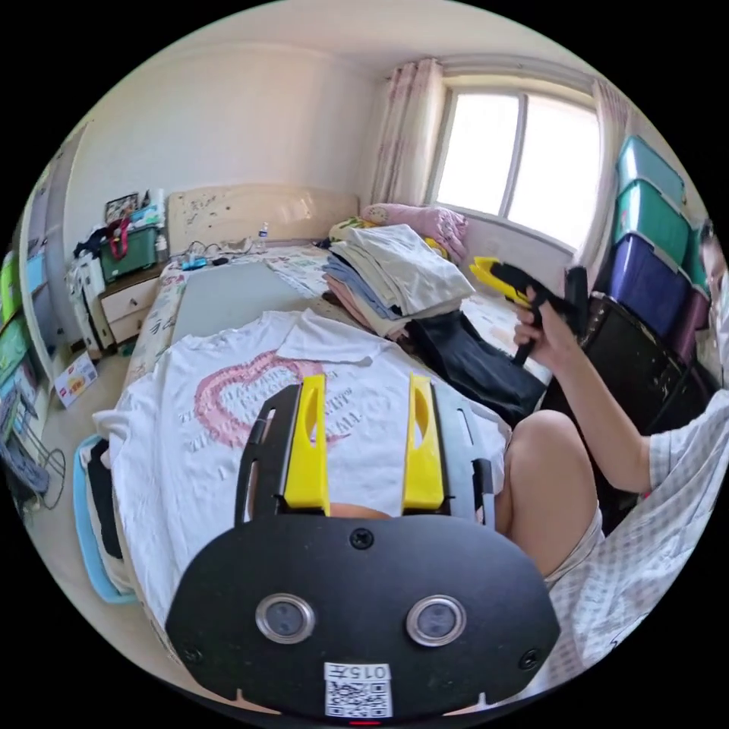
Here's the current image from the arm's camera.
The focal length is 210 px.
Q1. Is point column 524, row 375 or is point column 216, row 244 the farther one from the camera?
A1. Point column 216, row 244

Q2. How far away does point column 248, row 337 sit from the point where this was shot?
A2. About 499 mm

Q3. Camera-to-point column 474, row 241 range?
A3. About 1468 mm

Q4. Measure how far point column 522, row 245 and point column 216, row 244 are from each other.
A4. About 2306 mm

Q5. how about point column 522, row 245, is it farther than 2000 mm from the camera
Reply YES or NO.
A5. NO

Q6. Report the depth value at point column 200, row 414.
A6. About 295 mm

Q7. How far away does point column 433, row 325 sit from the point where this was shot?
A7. About 577 mm

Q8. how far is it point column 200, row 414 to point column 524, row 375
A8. About 801 mm

